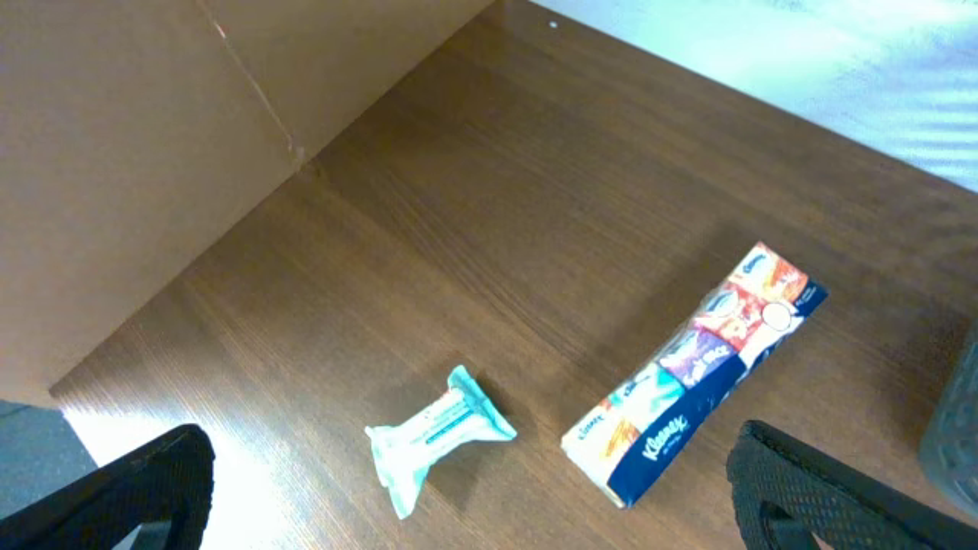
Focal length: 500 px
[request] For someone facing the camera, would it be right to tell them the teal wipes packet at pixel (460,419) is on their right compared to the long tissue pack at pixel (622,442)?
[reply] Yes
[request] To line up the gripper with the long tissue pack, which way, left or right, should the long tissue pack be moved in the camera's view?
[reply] Left
